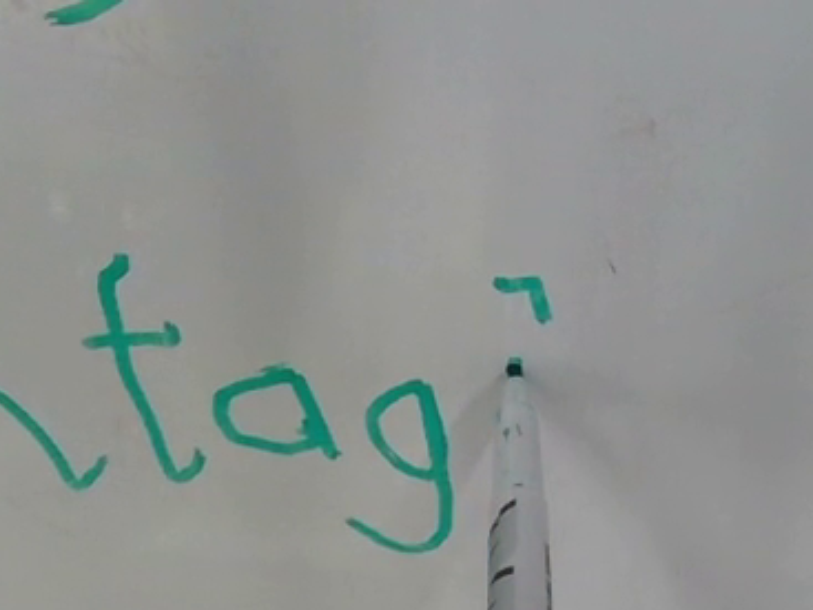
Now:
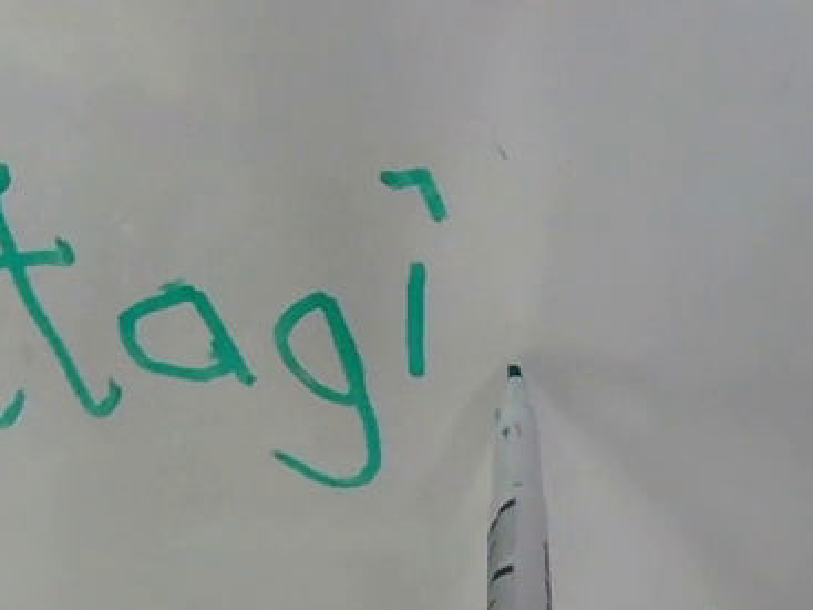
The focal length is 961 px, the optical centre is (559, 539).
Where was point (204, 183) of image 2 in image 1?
[322, 280]
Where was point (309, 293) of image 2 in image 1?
[406, 380]
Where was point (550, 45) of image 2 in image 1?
[673, 180]
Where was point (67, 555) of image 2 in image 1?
[122, 606]
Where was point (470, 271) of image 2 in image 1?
[565, 369]
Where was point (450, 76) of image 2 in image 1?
[575, 201]
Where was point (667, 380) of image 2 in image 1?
[735, 470]
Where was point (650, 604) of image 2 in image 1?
out of view
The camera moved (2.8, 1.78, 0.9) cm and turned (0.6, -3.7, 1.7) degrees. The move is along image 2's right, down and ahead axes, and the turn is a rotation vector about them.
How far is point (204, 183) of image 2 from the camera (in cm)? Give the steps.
Same point in image 1: (322, 280)
Lens distortion: small
With the camera's turn undone = (322, 280) rotated by (-0.6, 3.7, -1.7) degrees = (380, 300)
Disparity in x = 380 - 204 = 176 px
Pixels from centre = 380 - 559 = -179 px
Depth = (focal length × move right - pixels from centre × move ahead) / disparity = (961 × 2.8 - (-179) × 0.9) / 176 = (2690.8 - (-161.1)) / 176 = 2851.9 / 176 = 16.2 cm
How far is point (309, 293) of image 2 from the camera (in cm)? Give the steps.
Same point in image 1: (406, 380)
Lens distortion: small
With the camera's turn undone = (406, 380) rotated by (-0.6, 3.7, -1.7) degrees = (465, 395)
Disparity in x = 465 - 309 = 156 px
Pixels from centre = 465 - 559 = -94 px
Depth = (focal length × move right - pixels from centre × move ahead) / disparity = (961 × 2.8 - (-94) × 0.9) / 156 = (2690.8 - (-84.6)) / 156 = 2775.4 / 156 = 17.8 cm
